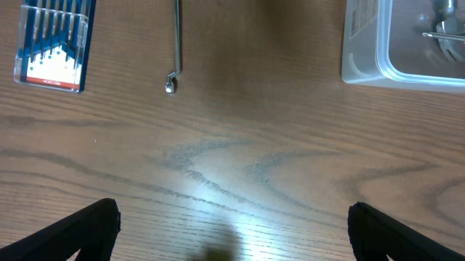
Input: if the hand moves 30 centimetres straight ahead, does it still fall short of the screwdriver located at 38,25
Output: no
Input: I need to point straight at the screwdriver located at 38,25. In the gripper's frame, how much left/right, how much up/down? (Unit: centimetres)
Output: 22.4 centimetres left, then 6.4 centimetres up
